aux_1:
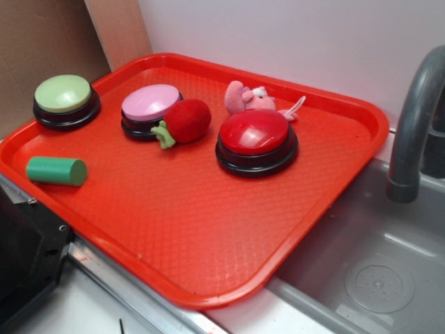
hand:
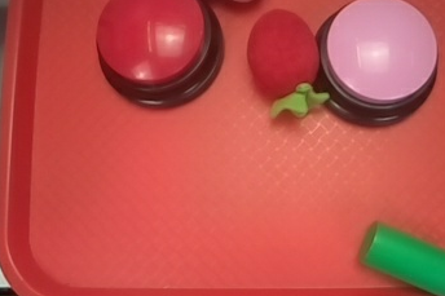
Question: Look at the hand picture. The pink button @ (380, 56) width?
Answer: 7.5 cm

